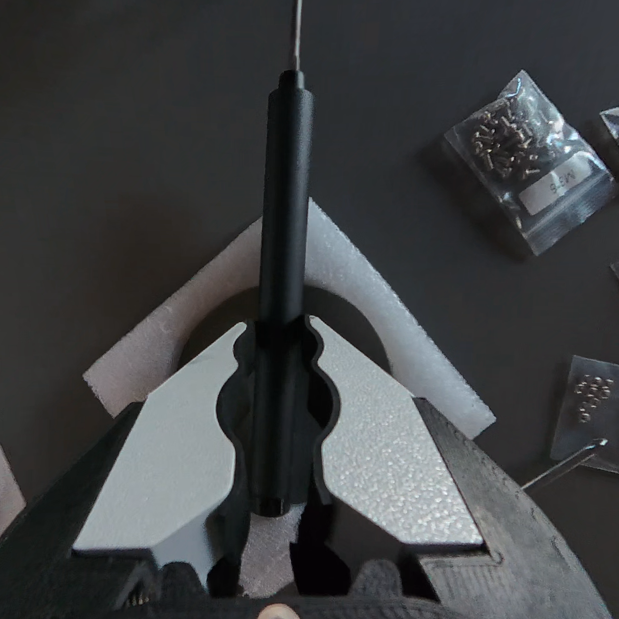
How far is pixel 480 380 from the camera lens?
0.160 meters

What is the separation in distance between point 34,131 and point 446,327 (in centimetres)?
20.0

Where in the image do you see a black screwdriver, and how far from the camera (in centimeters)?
(284, 191), 14.1 centimeters

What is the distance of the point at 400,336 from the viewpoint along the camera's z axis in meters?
0.161

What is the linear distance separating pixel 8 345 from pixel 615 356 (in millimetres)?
255

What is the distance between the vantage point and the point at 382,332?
0.526 ft

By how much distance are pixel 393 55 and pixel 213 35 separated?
0.077 meters

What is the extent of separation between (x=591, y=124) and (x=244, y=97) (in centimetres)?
13.9

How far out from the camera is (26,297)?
6.78 inches

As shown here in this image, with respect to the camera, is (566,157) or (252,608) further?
(566,157)

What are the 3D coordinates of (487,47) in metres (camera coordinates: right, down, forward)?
(0.070, -0.101, 0.177)

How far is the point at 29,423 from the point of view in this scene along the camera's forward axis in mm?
165

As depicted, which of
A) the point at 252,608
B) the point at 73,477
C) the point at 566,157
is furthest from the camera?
the point at 566,157

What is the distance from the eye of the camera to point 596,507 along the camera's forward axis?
151mm

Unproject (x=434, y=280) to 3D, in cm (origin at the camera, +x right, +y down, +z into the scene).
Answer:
(5.0, -0.9, 16.6)

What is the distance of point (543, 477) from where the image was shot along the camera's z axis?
0.503ft

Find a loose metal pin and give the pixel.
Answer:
(561, 465)

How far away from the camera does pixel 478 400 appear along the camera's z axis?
15.9 centimetres
